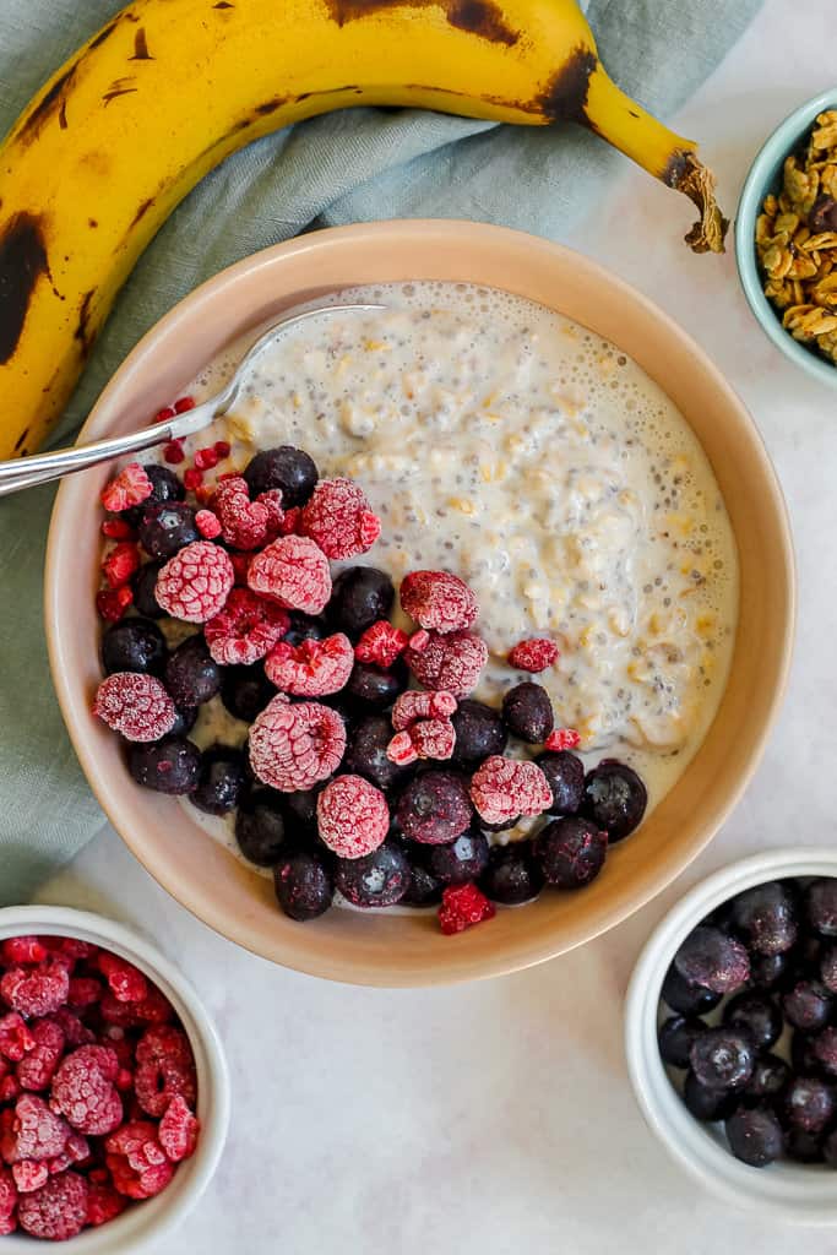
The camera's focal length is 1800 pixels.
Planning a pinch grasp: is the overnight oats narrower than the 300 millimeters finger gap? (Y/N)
Y.

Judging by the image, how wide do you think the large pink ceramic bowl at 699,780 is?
Around 162 millimeters.

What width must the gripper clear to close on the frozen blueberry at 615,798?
Around 18 millimeters.

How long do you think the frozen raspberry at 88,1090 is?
Around 20 millimeters.

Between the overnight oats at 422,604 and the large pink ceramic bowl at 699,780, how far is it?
Around 73 millimeters.

